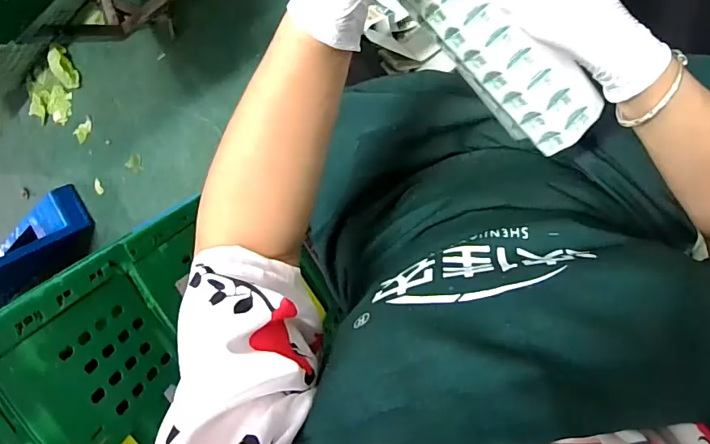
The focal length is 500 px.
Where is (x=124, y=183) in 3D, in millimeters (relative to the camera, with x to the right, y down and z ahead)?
(-696, -86, 1390)

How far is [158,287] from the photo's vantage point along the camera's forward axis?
487 millimetres

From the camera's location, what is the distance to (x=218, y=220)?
0.34m

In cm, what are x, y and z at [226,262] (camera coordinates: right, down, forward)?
(-8.8, 3.0, 33.6)

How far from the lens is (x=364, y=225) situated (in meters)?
0.55

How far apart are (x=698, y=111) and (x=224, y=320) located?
0.32 m

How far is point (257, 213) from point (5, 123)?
1.59 metres

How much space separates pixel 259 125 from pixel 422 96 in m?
0.28

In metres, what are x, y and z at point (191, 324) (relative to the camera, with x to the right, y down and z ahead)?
(-0.108, 0.071, 0.315)

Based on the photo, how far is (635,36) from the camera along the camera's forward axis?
0.24 m

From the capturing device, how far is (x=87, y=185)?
1.41 m

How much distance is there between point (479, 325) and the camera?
253 millimetres

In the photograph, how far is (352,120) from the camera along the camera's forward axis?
57.2 centimetres

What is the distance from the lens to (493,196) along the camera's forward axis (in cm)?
42.2

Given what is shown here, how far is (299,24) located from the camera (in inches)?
10.69
